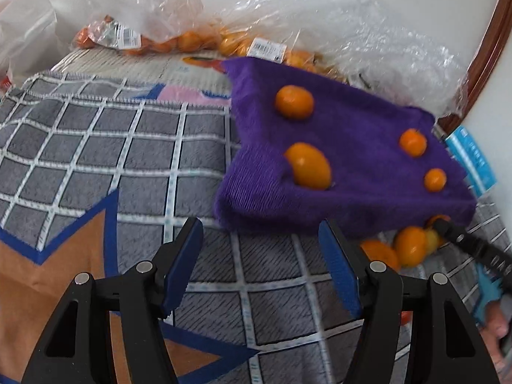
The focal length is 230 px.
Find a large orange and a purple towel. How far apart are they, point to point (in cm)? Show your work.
Large orange: at (294, 102), depth ≈ 22.5 cm
Purple towel: at (401, 203), depth ≈ 15.6 cm
Difference across the image ≈ 12.2 cm
Depth difference = 22.5 - 15.6 = 6.9 cm
Total distance = sqrt(difference across the image^2 + depth difference^2) = sqrt(12.2^2 + 6.9^2) = 14.0 cm
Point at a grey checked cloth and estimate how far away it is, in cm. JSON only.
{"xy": [146, 147], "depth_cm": 16.2}
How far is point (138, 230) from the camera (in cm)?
11.7
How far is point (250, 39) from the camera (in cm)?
32.2
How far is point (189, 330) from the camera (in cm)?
8.9
